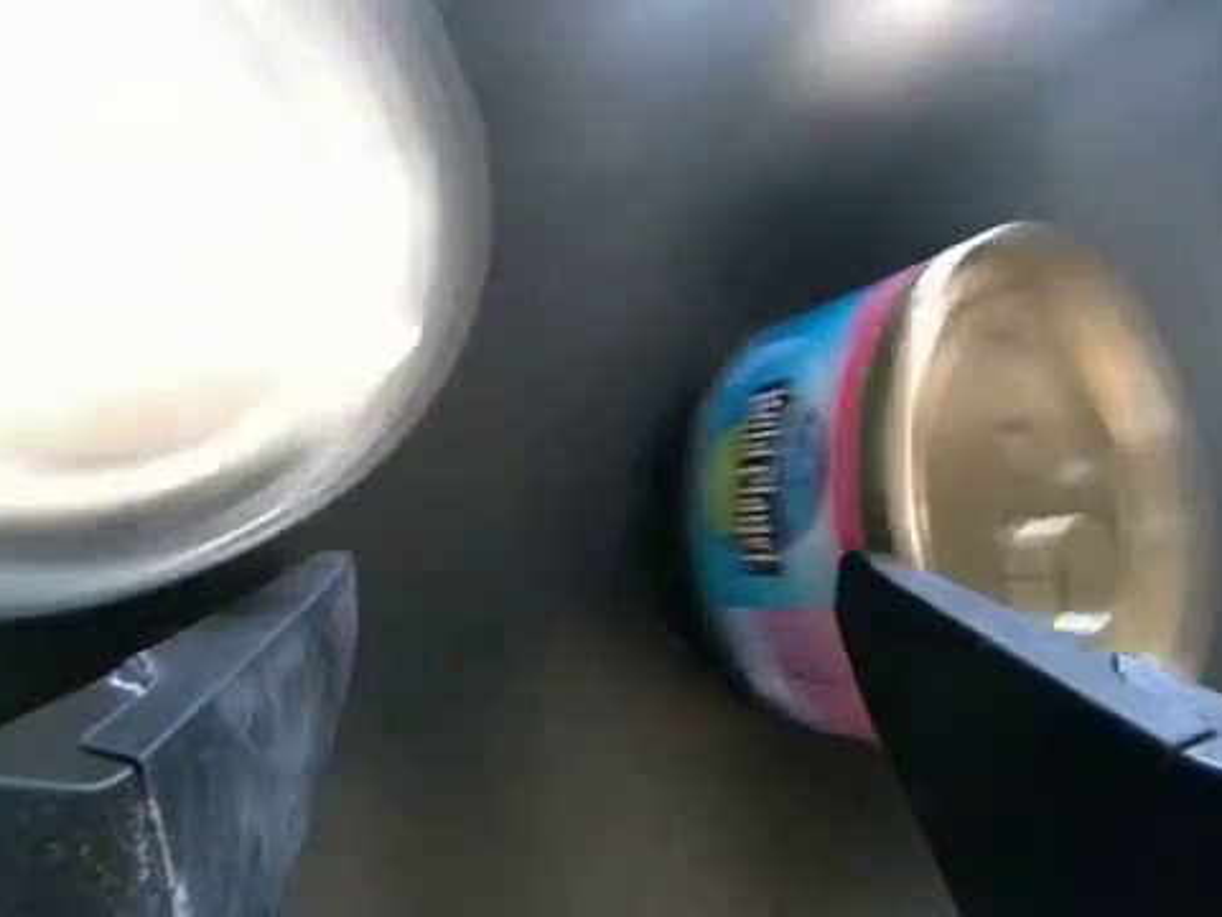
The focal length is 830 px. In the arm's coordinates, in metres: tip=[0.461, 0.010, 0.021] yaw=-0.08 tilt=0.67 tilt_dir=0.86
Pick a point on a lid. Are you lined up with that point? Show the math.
Lid: at (1039, 441)
Spot straight below the gripper: (546, 600)
Offset right in the image ≈ 0.062 m
Offset up in the image ≈ 0.024 m
Image right, in the arm's axes = (cos(yaw), sin(yaw)) = (cos(-0.08), sin(-0.08)) = (0.997, -0.080)
Image up, in the arm's axes = (-sin(yaw), cos(yaw)) = (0.080, 0.997)
Move = offset right × image right + offset up × image up = 0.062 × (0.997, -0.080) + 0.024 × (0.080, 0.997) = (0.064, 0.019) m
Goal = tip + move = (0.461, 0.010) + (0.064, 0.019) = (0.525, 0.029) m
Distance to move = √(0.064² + 0.019²) = 0.067 m
Lined up (within 0.02 m)? 0.067 ≥ 0.02, so no
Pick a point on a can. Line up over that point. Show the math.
Can: at (943, 429)
Spot straight below the gripper: (546, 600)
Offset right in the image ≈ 0.040 m
Offset up in the image ≈ 0.023 m
Image right, in the arm's axes = (cos(yaw), sin(yaw)) = (cos(-0.08), sin(-0.08)) = (0.997, -0.080)
Image up, in the arm's axes = (-sin(yaw), cos(yaw)) = (0.080, 0.997)
Move = offset right × image right + offset up × image up = 0.040 × (0.997, -0.080) + 0.023 × (0.080, 0.997) = (0.042, 0.020) m
Goal = tip + move = (0.461, 0.010) + (0.042, 0.020) = (0.503, 0.030) m
Distance to move = √(0.042² + 0.020²) = 0.047 m
Lined up before moving (within 0.02 m)? 0.047 ≥ 0.02, so no
